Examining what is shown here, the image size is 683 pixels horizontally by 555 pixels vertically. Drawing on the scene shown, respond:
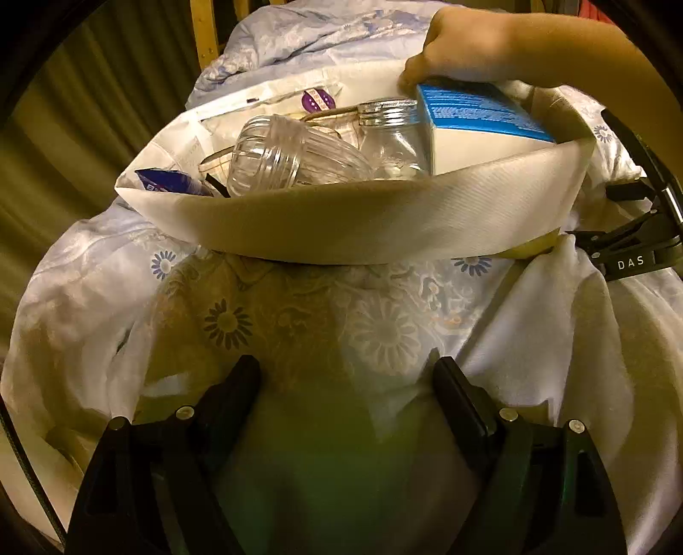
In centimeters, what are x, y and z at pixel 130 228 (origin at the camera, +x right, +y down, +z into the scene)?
(-21.0, -6.2, 18.7)

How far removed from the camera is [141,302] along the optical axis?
16.8cm

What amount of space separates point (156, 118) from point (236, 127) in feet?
5.017

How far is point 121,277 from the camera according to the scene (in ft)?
0.540

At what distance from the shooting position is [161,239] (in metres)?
0.194

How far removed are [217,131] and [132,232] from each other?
0.414 feet

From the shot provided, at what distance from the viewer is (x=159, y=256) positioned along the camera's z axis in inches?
7.31

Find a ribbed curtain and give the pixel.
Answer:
(64, 106)

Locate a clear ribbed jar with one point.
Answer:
[281, 155]

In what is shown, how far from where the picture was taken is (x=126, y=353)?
103 mm

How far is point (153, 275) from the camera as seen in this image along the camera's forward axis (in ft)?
0.588

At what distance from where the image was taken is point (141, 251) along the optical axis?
179mm

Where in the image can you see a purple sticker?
(318, 100)

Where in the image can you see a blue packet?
[170,183]

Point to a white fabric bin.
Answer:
[363,217]

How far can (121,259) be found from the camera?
0.548 feet

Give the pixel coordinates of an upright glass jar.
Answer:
[391,136]

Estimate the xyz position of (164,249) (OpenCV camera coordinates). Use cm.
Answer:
(-16.0, -3.8, 19.0)
